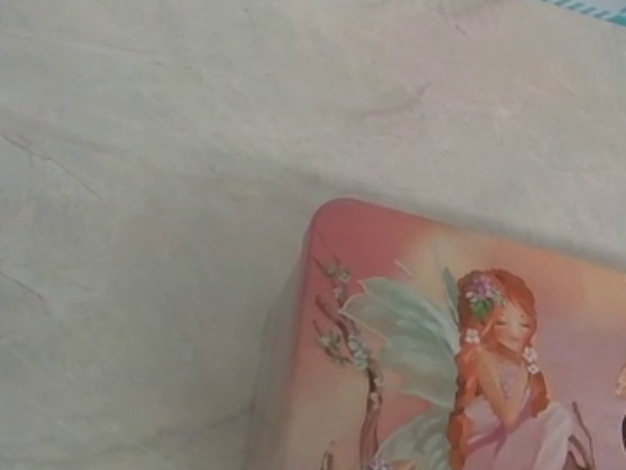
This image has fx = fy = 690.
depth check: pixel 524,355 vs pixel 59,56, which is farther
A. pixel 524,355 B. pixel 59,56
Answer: B
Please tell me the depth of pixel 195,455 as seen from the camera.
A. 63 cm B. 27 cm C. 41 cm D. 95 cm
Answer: B
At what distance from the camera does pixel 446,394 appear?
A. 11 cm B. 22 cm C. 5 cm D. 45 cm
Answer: B
